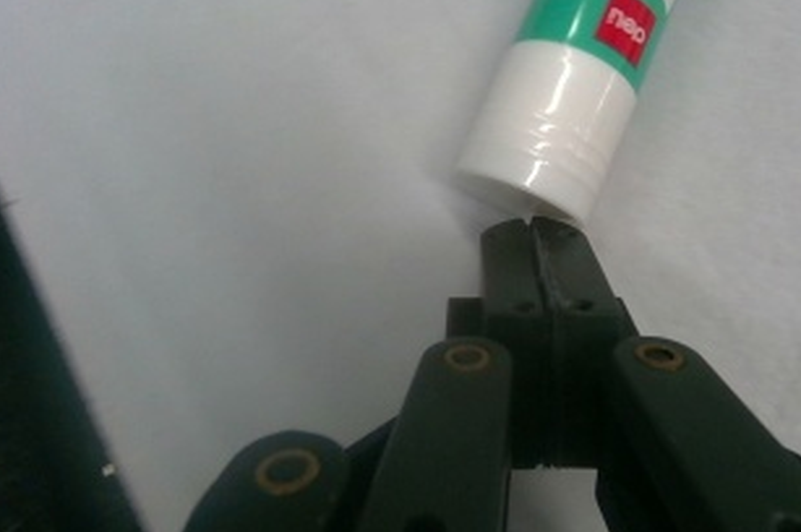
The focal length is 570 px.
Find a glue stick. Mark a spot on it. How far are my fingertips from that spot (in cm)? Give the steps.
Where the fingertips would meet: pixel (520, 277), depth: about 11.2 cm
Glue stick: pixel (577, 66), depth: about 10.2 cm
Ahead = object depth - fingertip depth = 10.2 - 11.2 = -1.0 cm
Right of the fingertips: about 1.0 cm
Down from the fingertips: about -3.9 cm
Distance = sqrt(ahead^2 + right^2 + down^2) = sqrt((-1.0)^2 + 1.0^2 + (-3.9)^2) = 4.1 cm
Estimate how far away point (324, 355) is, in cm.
11.6
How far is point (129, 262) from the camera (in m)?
0.124
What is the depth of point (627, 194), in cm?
11.4
